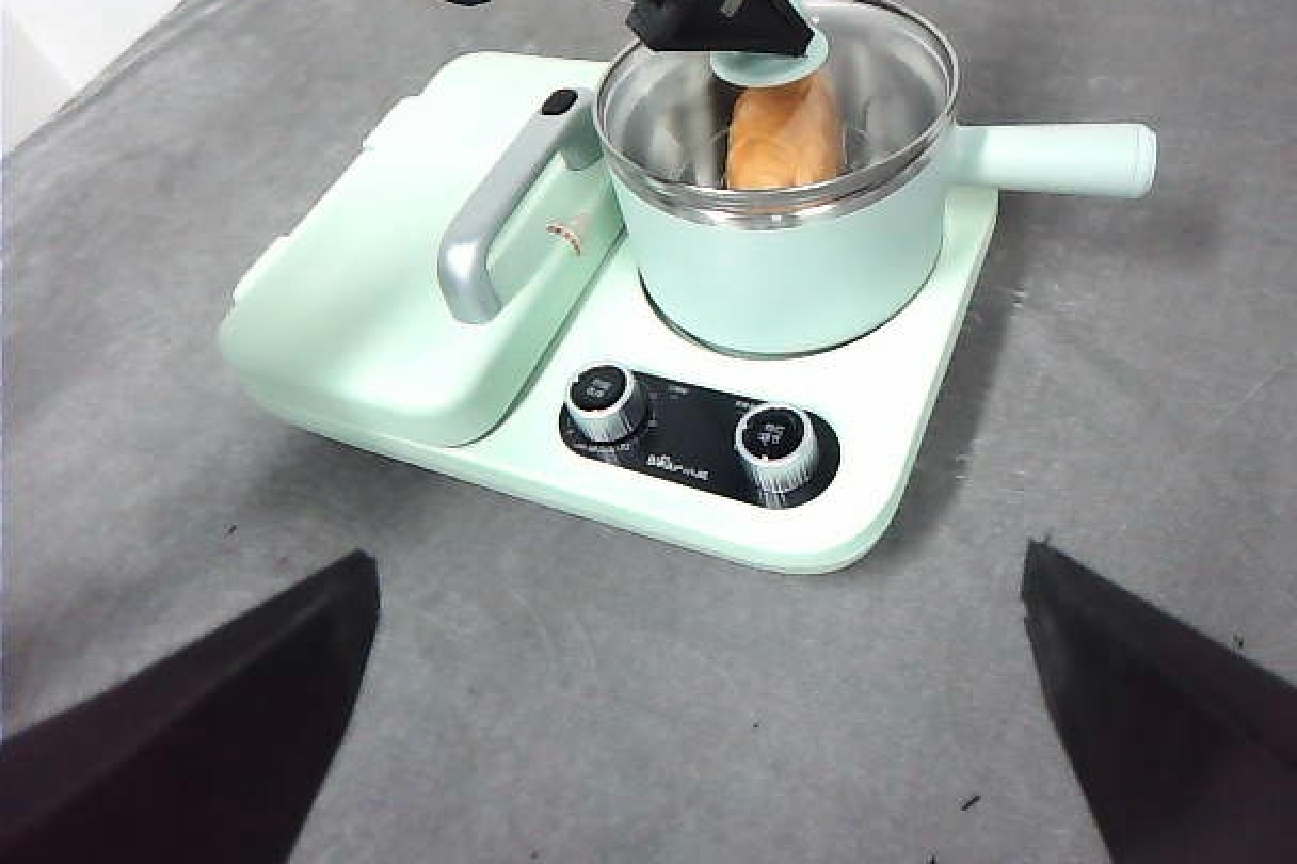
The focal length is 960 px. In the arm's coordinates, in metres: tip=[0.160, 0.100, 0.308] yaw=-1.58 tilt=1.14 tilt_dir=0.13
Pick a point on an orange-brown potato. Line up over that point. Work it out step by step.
Orange-brown potato: pixel (783, 126)
Where the gripper would land: below the image
Offset right in the image: about -0.003 m
Offset up in the image: about 0.289 m
Image right, in the arm's axes = (cos(yaw), sin(yaw)) = (cos(-1.58), sin(-1.58)) = (-0.009, -1.000)
Image up, in the arm's axes = (-sin(yaw), cos(yaw)) = (1.000, -0.009)
Move = offset right * image right + offset up * image up = -0.003 * (-0.009, -1.000) + 0.289 * (1.000, -0.009) = (0.289, 0.000) m
Target = tip + move = (0.160, 0.100) + (0.289, 0.000) = (0.449, 0.100) m
Length of the move = sqrt(0.289^2 + 0.000^2) = 0.289 m
Lined up to begin with (within 0.02 m)? 0.289 >= 0.02, so no
